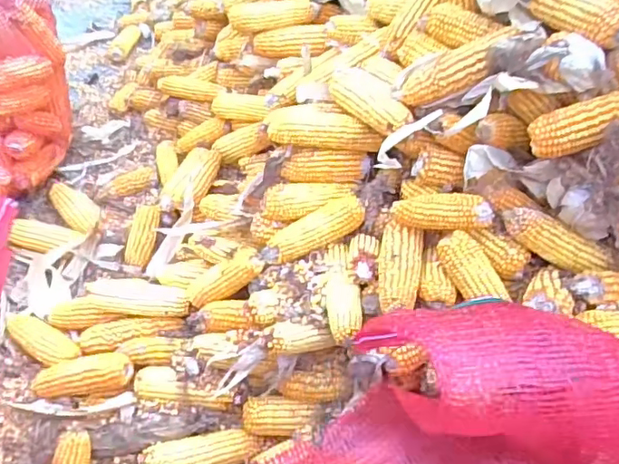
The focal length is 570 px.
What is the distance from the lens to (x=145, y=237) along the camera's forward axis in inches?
39.20

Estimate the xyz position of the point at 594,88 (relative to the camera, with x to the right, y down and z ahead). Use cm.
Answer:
(29.5, -14.8, 58.4)

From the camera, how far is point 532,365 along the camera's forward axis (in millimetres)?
462

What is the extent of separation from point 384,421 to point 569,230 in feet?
1.035

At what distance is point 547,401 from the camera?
46.5 cm

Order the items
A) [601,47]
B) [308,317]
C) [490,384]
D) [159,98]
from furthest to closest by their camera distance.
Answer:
[159,98]
[308,317]
[601,47]
[490,384]

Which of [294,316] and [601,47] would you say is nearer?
[601,47]

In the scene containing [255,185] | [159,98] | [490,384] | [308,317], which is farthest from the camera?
[159,98]

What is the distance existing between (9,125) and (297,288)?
0.589m

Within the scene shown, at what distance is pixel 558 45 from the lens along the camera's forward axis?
0.574 m

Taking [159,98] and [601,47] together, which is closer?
[601,47]

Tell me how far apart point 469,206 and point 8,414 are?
2.341 ft

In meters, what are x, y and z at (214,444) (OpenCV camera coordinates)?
(-0.129, 0.288, 0.771)

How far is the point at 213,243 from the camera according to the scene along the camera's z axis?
2.756ft

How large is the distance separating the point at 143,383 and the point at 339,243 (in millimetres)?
335

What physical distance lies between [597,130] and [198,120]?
0.764 metres

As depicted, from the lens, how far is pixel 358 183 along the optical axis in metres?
0.790

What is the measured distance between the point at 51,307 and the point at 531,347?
2.459 feet

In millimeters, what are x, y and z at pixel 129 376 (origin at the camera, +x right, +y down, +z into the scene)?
(-252, 202, 797)

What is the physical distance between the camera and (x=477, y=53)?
2.129 feet

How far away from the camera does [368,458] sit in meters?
0.684

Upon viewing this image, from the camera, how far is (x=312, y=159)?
0.771 meters

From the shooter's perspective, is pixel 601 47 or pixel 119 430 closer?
pixel 601 47
